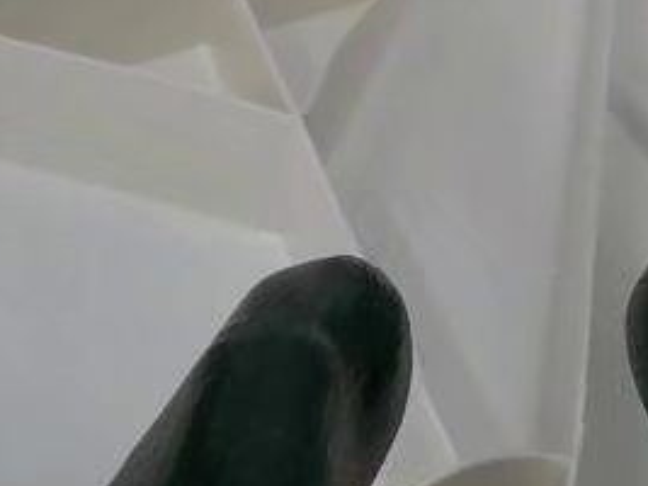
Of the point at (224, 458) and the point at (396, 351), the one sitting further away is the point at (396, 351).
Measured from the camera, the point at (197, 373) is 7.7 cm away.
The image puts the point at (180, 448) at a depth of 6.7 cm.
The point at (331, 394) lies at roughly 7.6 cm from the camera.
